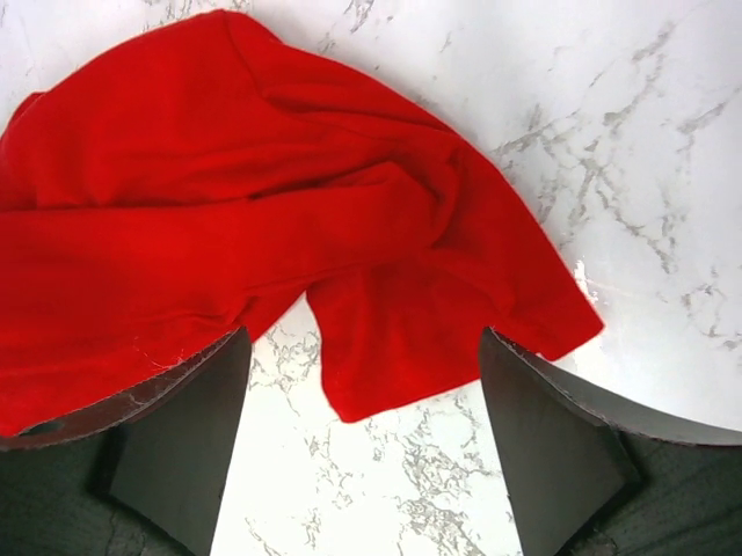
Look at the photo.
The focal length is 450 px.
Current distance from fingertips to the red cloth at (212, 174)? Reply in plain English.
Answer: The gap is 0.122 metres.
